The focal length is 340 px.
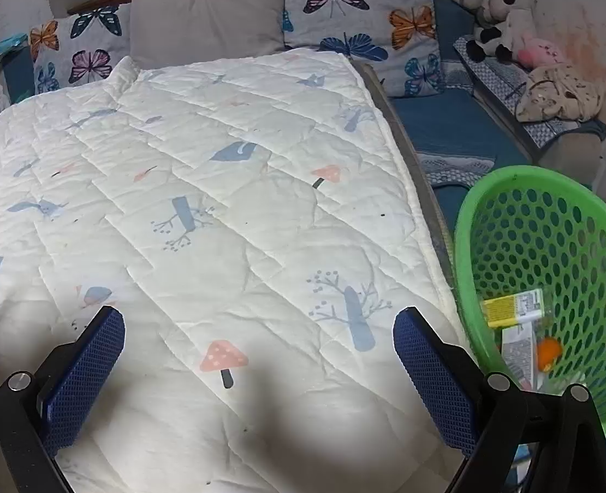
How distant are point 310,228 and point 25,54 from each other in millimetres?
1665

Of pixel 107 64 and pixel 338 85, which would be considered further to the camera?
pixel 107 64

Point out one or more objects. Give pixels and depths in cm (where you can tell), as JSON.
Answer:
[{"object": "orange scrap", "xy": [548, 347]}, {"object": "yellow packet", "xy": [512, 307], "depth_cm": 34.5}, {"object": "green perforated basket", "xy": [584, 211]}, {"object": "white wrapper", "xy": [520, 352], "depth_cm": 31.1}]

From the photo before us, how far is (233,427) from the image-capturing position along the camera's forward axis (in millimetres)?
162

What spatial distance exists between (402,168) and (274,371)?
219 mm

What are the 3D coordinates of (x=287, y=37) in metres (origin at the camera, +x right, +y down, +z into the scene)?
(-0.034, -0.694, 0.972)

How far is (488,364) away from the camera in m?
0.180

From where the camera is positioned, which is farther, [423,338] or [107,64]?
[107,64]

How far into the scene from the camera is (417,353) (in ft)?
0.321

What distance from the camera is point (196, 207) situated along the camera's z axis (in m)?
0.273

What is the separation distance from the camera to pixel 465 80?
109.8cm

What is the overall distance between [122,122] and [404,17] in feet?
3.296

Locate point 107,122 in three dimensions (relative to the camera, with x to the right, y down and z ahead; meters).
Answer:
(-0.268, -0.170, 0.386)

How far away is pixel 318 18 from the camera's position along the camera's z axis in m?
0.921

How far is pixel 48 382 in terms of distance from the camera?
61mm

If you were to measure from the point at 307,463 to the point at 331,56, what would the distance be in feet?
1.828

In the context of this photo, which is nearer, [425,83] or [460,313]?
[460,313]

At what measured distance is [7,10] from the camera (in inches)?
33.44
